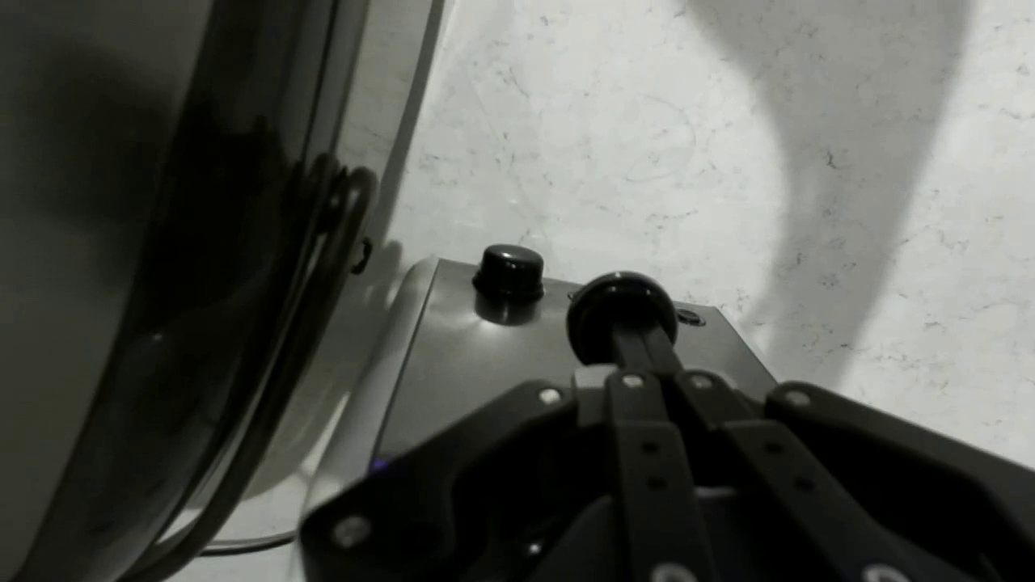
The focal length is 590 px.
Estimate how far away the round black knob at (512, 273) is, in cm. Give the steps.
True span ≈ 2.8 cm
Endpoints: (476, 273), (542, 273)
Apparent span = 542 − 476 = 66 px
Distance from the camera = focal length × true span / apparent span = 590 × 2.8 / 66 = 25.0 cm
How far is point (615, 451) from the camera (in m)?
0.096
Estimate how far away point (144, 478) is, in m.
0.127
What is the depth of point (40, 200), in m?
0.085
